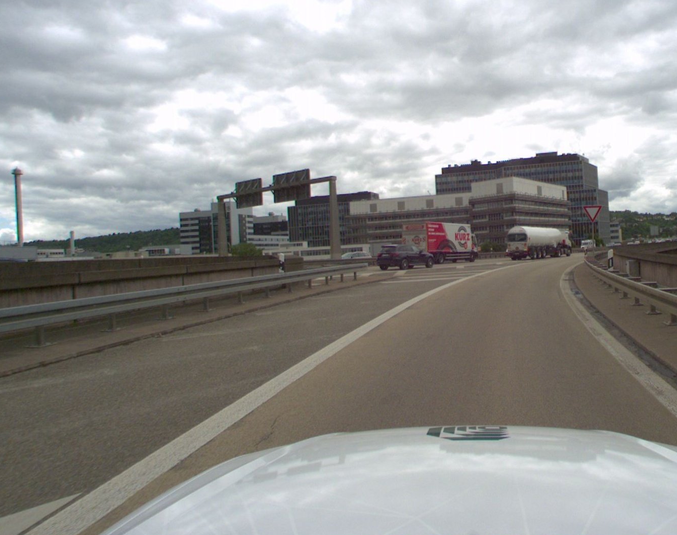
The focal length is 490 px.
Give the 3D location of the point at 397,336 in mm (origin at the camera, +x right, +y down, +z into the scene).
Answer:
(1045, 1145, 8309)

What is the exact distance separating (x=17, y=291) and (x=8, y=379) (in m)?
2.87

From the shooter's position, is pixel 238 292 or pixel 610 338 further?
pixel 238 292

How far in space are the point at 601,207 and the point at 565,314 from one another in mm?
11944

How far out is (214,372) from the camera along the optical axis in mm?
6725

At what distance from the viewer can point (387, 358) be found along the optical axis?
22.1 ft

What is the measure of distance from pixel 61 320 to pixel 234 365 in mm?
3163

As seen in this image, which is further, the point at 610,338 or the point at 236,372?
the point at 610,338

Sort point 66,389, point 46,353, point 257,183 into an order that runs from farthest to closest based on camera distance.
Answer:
point 257,183 > point 46,353 > point 66,389

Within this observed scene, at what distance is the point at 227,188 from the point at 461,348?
43267 mm

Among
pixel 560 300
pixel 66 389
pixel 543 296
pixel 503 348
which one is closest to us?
pixel 66 389

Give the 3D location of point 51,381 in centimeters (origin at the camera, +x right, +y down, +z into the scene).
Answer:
(-318, 129, 681)

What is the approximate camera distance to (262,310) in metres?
12.8

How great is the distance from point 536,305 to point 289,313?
19.3 ft

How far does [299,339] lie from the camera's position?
859 cm

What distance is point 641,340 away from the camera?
21.3 ft

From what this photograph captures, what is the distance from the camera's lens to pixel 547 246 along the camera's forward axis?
49275mm

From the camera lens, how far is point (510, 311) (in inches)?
415

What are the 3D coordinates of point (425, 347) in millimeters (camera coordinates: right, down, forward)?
(1332, 1179, 7287)

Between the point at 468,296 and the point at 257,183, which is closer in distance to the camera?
the point at 468,296

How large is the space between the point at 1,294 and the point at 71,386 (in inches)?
148

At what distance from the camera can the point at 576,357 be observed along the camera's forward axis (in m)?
6.17

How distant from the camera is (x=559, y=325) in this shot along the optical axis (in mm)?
8436
